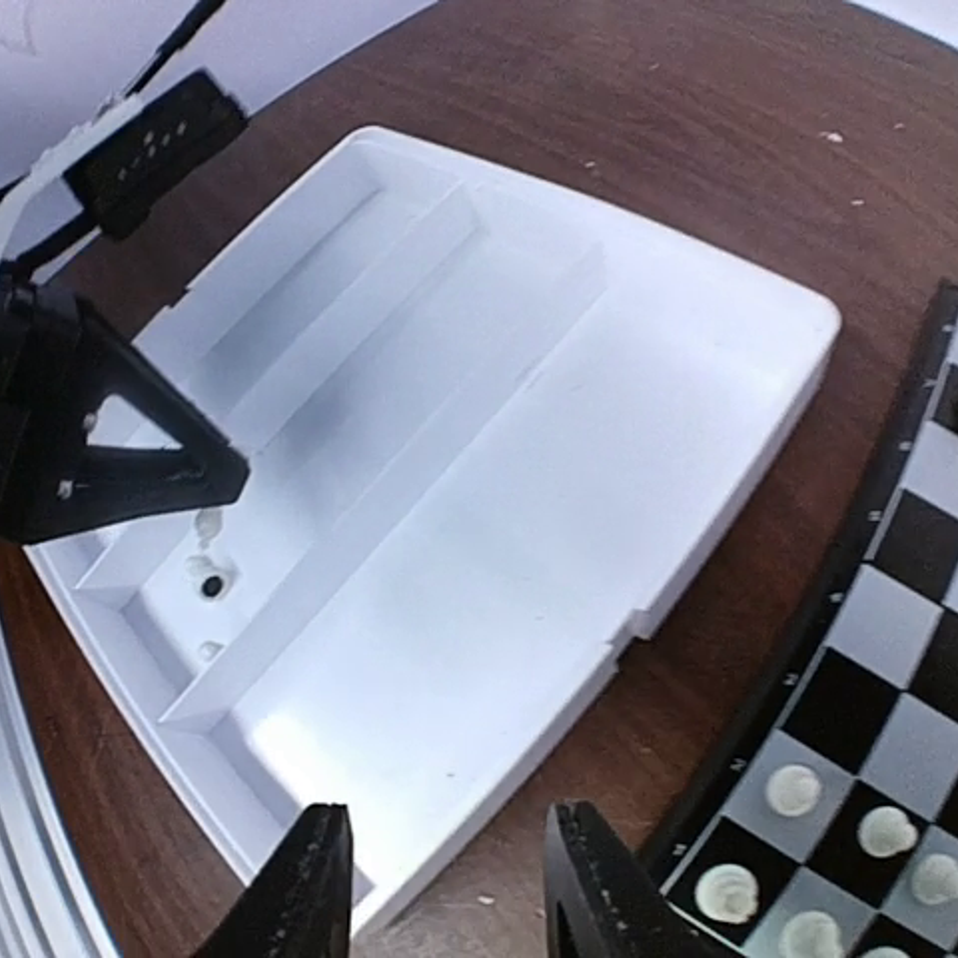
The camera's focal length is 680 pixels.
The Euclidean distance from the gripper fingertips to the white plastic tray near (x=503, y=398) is 20.4 cm.
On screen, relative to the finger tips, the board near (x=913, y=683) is higher.
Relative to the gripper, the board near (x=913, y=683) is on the right.
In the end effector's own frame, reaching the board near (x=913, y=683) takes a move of 14.9 cm to the right, 4.3 cm down and 6.9 cm forward.
